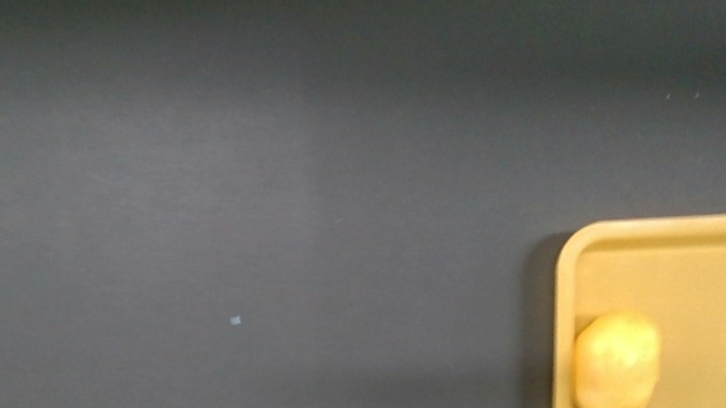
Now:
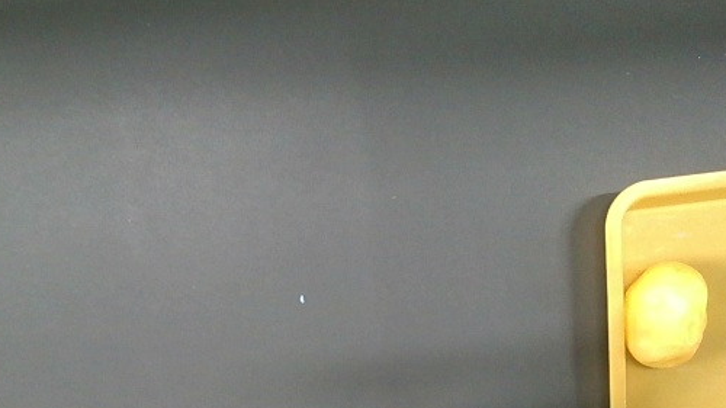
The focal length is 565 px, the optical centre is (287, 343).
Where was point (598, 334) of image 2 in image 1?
[546, 379]
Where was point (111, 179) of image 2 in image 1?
[44, 181]
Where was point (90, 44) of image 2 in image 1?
[31, 40]
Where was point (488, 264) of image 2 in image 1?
[434, 298]
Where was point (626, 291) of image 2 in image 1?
[577, 336]
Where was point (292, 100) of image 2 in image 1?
[237, 113]
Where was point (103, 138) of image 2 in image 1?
[39, 139]
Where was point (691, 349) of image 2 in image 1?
[640, 404]
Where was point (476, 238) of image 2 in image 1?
[423, 269]
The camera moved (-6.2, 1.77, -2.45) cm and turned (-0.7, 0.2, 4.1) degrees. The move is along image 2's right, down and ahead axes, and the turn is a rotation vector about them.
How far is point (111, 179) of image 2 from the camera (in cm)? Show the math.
Same point in image 1: (44, 181)
Lens distortion: small
Without the rotation = (44, 181) rotated by (0.7, -0.2, -4.1) degrees = (30, 191)
Parallax in x = 30 - 111 = -81 px
Pixels from centre = 30 - 287 = -257 px
Depth = (focal length · move right - pixels from centre · move ahead) / parallax = (565 · (-6.2) - (-257) · (-2.45)) / (-81) = (-3503 - 629.65) / (-81) = -4132.65 / (-81) = 51.0 cm
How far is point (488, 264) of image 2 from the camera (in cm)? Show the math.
Same point in image 1: (434, 298)
Lens distortion: small
Without the rotation = (434, 298) rotated by (0.7, -0.2, -4.1) degrees = (428, 281)
Parallax in x = 428 - 488 = -60 px
Pixels from centre = 428 - 287 = 141 px
Depth = (focal length · move right - pixels from centre · move ahead) / parallax = (565 · (-6.2) - 141 · (-2.45)) / (-60) = (-3503 - (-345.45)) / (-60) = -3157.55 / (-60) = 52.6 cm
